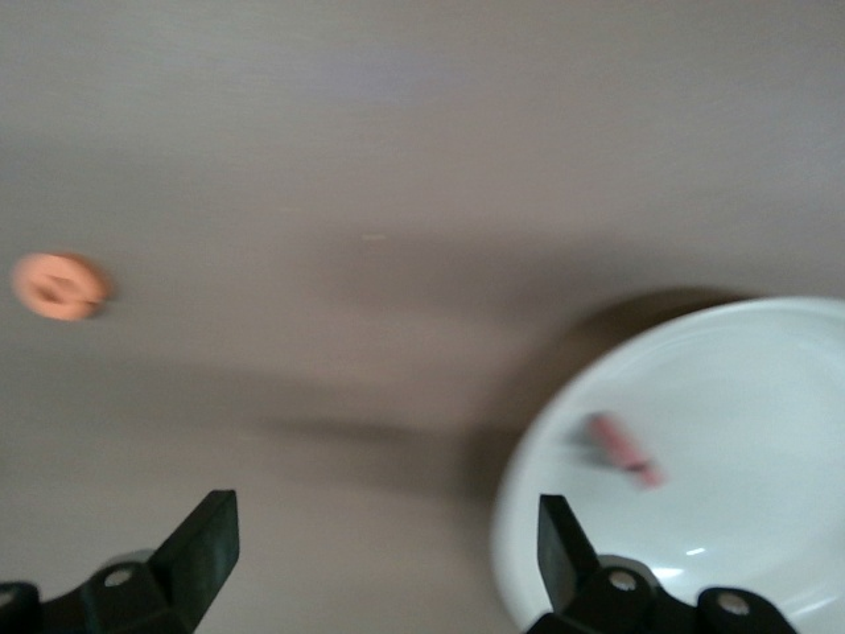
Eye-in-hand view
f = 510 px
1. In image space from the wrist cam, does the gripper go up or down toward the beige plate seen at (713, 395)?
Up
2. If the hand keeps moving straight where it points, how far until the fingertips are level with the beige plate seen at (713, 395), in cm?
5.8 cm
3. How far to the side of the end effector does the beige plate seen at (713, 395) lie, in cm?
13.7 cm right
